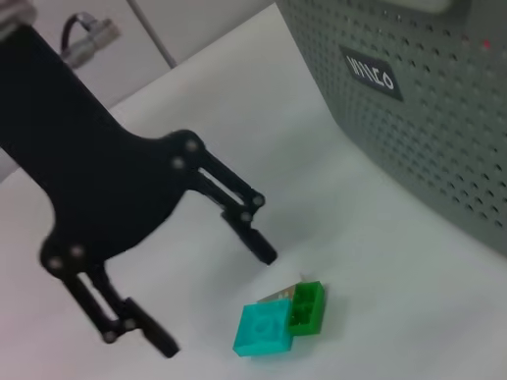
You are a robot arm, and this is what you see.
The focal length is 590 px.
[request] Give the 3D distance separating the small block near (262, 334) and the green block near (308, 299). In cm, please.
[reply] 3.3
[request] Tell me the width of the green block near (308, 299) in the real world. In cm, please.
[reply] 1.8
